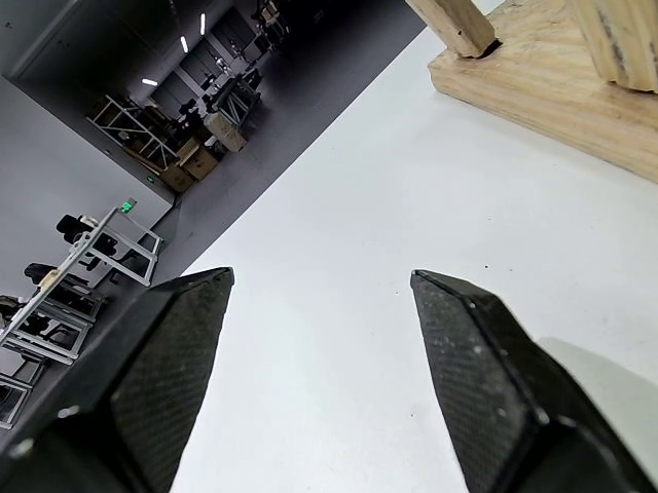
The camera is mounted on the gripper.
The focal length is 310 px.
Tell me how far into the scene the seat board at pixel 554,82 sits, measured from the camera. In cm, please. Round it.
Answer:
17 cm
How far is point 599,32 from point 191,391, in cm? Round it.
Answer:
20 cm
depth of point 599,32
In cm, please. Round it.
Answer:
13 cm
